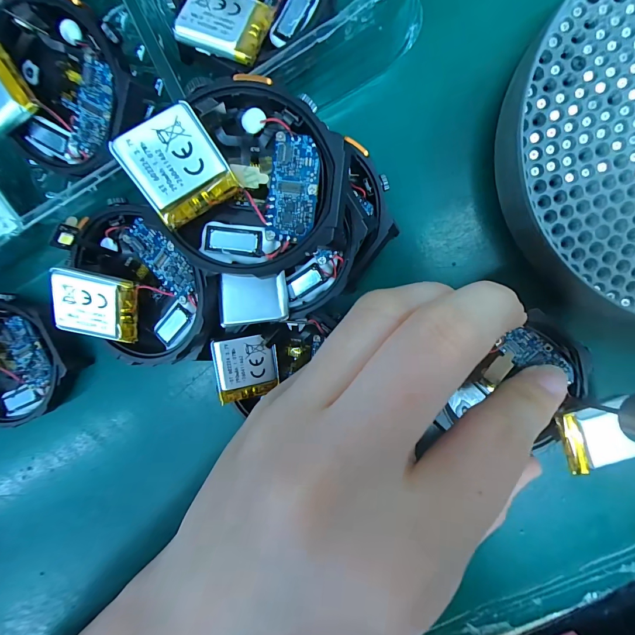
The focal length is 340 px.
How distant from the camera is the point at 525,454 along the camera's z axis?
0.081 m

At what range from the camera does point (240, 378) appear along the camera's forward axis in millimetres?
116

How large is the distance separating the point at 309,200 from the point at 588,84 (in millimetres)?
94

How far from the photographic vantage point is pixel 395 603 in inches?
2.25

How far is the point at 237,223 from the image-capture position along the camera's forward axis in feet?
0.305

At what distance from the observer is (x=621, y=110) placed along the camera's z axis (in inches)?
4.03

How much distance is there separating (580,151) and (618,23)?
36 millimetres

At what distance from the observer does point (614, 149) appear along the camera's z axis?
0.340 feet

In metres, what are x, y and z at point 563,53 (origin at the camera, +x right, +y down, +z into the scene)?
(0.074, -0.079, 0.102)

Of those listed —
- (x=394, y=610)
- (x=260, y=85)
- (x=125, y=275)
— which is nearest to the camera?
(x=394, y=610)

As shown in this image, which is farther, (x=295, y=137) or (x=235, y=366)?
(x=235, y=366)

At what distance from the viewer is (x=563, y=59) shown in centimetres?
10.2

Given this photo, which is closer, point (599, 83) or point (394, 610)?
point (394, 610)

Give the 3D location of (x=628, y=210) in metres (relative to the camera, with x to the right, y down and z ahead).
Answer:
(0.097, -0.033, 0.106)

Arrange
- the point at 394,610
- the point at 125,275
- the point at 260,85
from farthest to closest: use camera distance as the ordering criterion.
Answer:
1. the point at 125,275
2. the point at 260,85
3. the point at 394,610

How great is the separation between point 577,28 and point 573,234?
60 mm

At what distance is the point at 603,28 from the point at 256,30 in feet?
0.335

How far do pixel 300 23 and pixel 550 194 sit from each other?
9.3 cm

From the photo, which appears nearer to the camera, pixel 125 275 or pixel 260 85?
pixel 260 85

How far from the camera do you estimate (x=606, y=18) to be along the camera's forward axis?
0.100 m

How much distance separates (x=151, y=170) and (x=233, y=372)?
0.211 ft

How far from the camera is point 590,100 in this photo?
0.103m

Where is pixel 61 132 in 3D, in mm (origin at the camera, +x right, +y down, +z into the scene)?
(-84, -61, 111)
